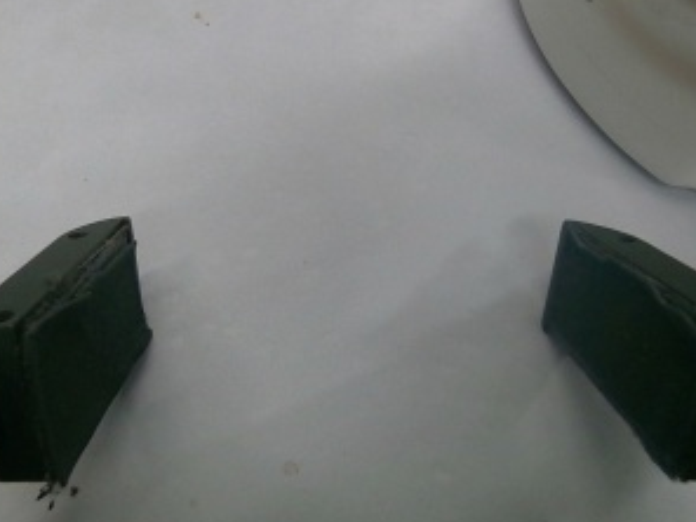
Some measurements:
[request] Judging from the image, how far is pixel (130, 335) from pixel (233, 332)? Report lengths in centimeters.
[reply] The distance is about 2.1 centimeters.
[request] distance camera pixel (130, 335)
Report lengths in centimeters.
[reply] I'd say 8.7 centimeters.
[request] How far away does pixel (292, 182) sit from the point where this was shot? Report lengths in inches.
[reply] That's 4.6 inches.
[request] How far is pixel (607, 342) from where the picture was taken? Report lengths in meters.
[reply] Roughly 0.081 meters from the viewpoint.
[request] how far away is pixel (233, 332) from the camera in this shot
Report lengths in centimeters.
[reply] Estimated at 10.2 centimeters.
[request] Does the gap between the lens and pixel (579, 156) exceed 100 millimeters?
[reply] Yes
